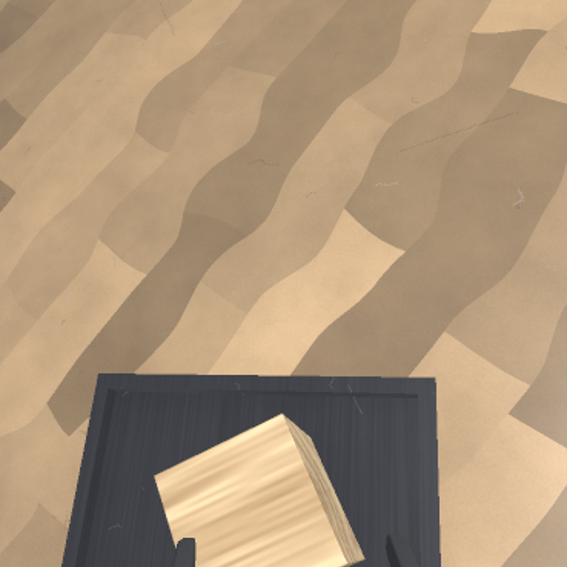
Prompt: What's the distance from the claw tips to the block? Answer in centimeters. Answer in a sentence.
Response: The block is located 5.1 cm from the end effector's fingertips.

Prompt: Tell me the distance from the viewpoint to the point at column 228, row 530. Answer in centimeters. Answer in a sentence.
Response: The scene depth at the point at column 228, row 530 is 18.1 cm.

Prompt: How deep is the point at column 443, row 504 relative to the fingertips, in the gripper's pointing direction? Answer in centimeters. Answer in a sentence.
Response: The approach-axis offset between the TCP and the point at column 443, row 504 is 7.0 cm.

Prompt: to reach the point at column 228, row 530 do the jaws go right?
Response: No

